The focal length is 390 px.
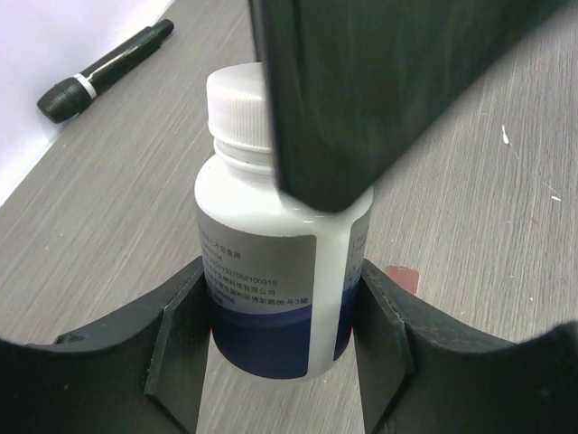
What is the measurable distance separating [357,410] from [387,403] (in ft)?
0.81

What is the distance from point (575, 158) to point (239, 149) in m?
0.44

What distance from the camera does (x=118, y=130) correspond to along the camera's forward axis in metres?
0.53

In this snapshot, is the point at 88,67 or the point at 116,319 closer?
the point at 116,319

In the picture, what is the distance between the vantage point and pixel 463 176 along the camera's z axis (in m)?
0.41

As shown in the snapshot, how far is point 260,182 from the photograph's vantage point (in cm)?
9.2

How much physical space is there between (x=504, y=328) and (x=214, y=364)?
251mm

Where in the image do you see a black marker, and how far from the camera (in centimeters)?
[106, 70], 56.1 centimeters

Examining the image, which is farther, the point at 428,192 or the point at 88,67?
the point at 88,67

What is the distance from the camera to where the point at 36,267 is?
43.1cm

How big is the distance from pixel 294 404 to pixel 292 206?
0.28 metres

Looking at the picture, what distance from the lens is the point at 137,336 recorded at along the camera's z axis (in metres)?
0.07

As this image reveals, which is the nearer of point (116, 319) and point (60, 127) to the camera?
point (116, 319)

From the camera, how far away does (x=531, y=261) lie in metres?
0.35

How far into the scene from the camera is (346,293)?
0.367 feet

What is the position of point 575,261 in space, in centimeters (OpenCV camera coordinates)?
(25.5, 4.0, 34.4)

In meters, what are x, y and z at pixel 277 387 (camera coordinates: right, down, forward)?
(-0.010, 0.144, 0.329)

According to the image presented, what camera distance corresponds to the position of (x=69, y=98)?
53.1 centimetres
